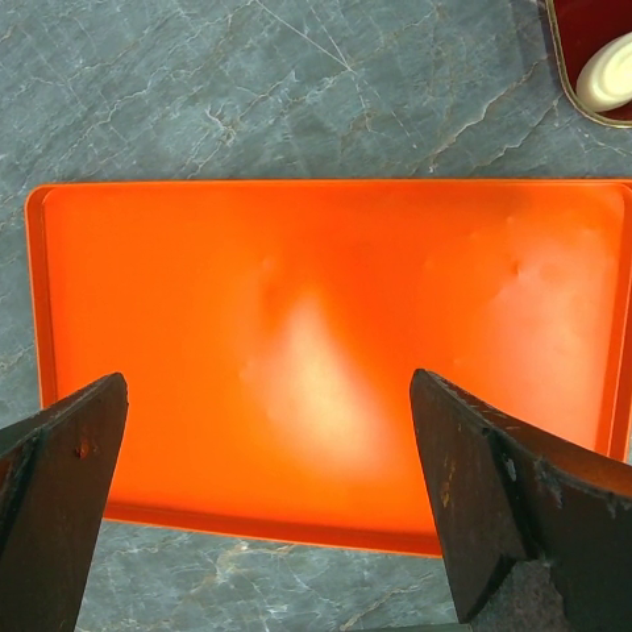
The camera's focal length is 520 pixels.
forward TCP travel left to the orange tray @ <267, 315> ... 4.1 in
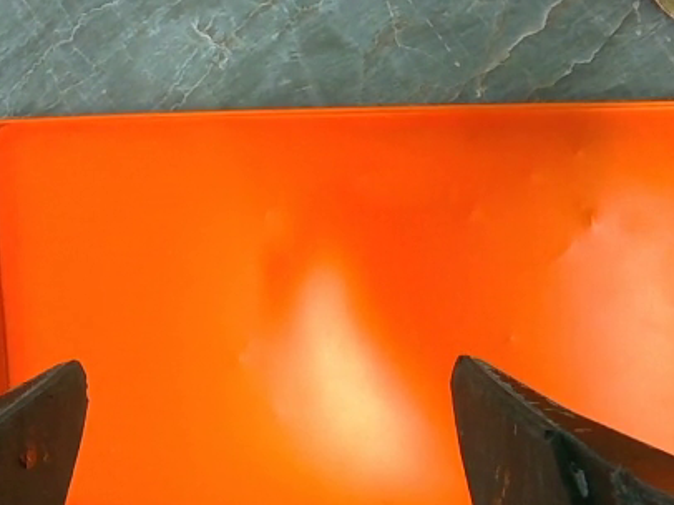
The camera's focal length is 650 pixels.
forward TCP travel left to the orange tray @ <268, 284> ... 4.1 in
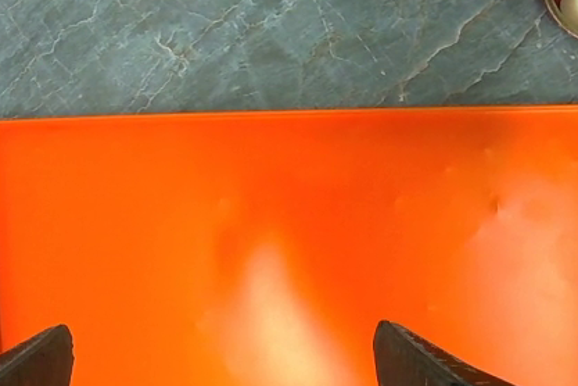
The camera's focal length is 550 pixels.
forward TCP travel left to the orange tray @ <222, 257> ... 4.0 in
